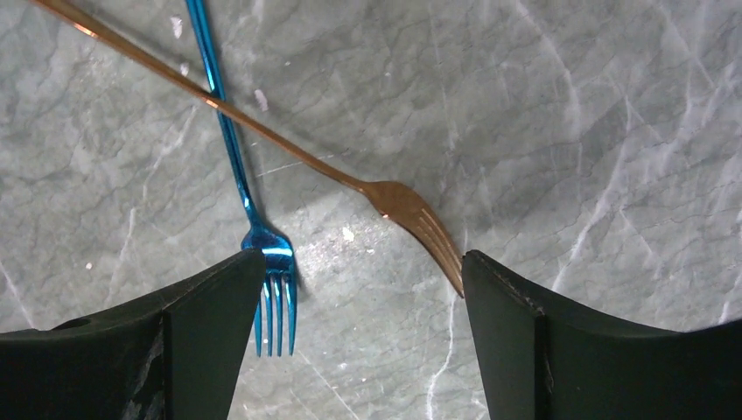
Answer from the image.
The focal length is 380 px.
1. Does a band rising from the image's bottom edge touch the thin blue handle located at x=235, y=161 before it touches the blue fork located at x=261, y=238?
no
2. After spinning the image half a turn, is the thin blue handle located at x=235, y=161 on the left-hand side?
no
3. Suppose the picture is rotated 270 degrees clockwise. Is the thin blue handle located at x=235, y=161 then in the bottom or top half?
bottom
